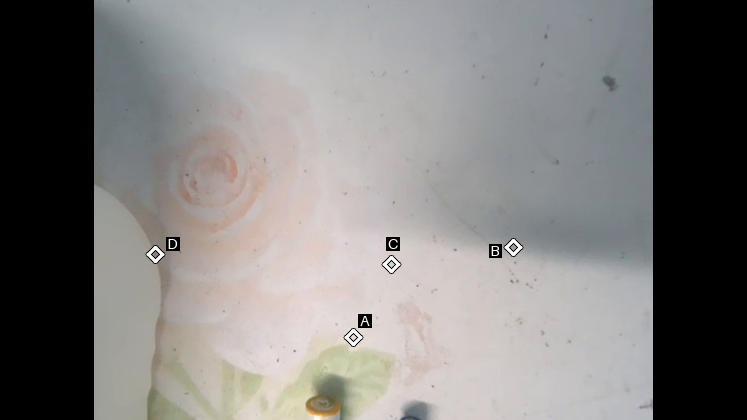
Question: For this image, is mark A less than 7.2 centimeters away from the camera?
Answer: No

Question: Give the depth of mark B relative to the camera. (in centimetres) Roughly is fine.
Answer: About 16 centimeters.

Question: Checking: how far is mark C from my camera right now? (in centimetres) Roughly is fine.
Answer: 16 centimeters, roughly.

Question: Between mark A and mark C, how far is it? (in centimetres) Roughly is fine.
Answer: I get 3 centimeters.

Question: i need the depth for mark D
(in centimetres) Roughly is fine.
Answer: That's 17 centimeters.

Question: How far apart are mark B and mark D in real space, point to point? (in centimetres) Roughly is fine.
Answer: It's about 15 centimeters.

